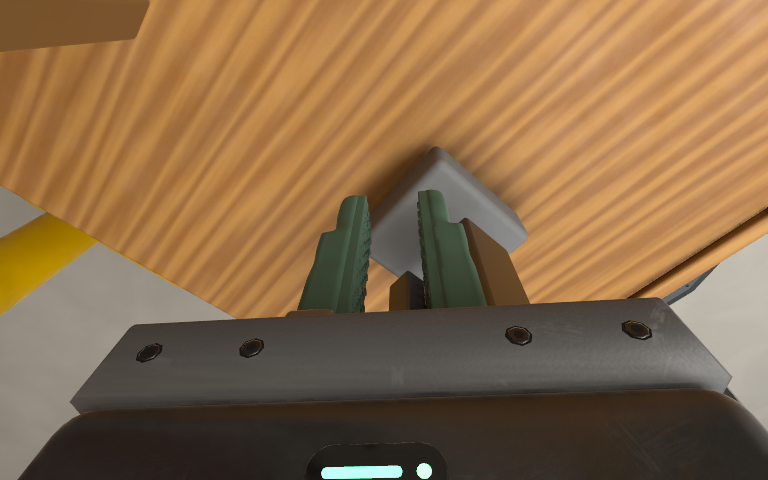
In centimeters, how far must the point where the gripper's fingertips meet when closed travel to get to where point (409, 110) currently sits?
21.4

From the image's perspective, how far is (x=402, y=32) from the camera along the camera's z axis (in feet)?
1.03

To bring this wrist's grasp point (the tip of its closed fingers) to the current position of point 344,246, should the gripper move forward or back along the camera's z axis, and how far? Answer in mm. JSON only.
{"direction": "back", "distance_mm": 39}

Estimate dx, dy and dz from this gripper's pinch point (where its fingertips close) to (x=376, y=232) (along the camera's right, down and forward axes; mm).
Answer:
(-11, 4, 192)

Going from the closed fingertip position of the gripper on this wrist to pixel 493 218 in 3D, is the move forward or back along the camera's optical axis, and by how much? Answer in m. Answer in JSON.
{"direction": "forward", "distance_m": 0.179}

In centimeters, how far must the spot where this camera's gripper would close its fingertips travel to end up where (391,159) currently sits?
21.9

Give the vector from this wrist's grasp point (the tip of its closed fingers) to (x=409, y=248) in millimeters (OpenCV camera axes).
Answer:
(20, 20, 199)

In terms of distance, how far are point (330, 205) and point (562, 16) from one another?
26.4 centimetres

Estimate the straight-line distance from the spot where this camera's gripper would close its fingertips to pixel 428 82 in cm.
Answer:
21.6

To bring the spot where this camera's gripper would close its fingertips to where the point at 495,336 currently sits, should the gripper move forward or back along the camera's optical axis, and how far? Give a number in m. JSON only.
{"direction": "back", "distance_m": 0.094}

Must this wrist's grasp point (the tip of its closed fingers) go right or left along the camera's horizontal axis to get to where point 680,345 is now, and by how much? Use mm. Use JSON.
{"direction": "right", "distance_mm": 46}

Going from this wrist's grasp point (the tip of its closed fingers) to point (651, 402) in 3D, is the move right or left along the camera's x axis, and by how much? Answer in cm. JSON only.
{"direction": "right", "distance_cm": 3.5}

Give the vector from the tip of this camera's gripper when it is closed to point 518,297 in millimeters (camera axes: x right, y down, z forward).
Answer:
(82, 49, 80)

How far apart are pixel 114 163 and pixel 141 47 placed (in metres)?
0.12

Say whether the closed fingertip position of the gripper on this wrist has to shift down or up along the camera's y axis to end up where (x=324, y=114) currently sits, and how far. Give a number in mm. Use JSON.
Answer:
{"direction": "up", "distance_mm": 105}

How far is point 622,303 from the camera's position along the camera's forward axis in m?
0.07

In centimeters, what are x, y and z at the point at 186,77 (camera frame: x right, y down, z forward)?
(-17.8, -14.6, 34.1)

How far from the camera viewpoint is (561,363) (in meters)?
0.06

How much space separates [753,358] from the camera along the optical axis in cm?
149.9

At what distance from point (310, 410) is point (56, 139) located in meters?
0.46
